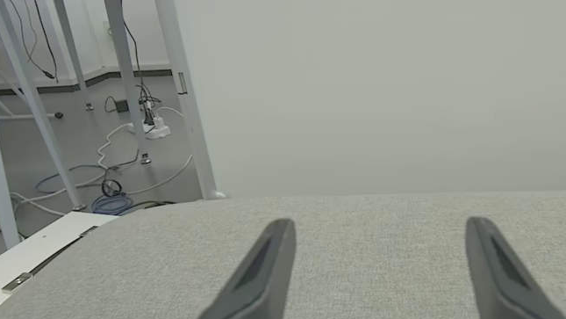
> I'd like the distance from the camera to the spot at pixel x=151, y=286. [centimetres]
37.8
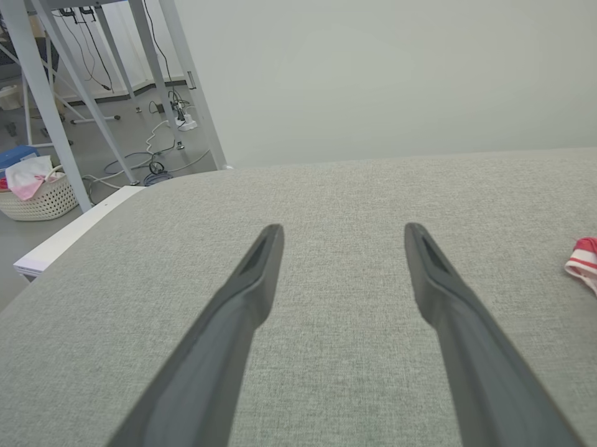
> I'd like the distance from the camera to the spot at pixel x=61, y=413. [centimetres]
20.4
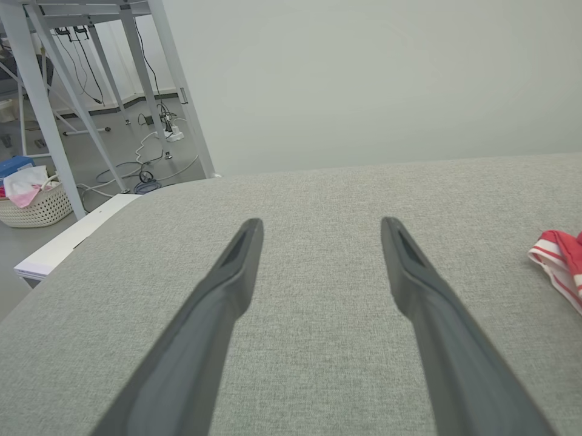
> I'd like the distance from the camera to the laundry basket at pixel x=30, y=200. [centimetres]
112.9
